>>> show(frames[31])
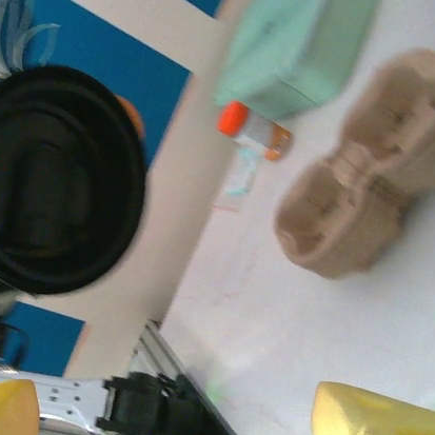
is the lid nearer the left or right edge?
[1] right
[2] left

2

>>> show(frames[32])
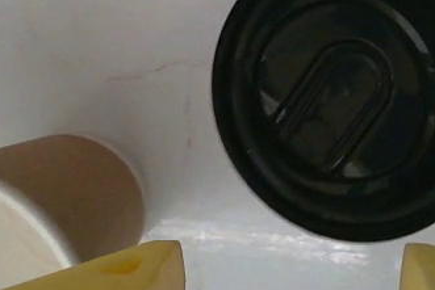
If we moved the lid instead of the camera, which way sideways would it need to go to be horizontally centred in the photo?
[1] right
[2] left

2

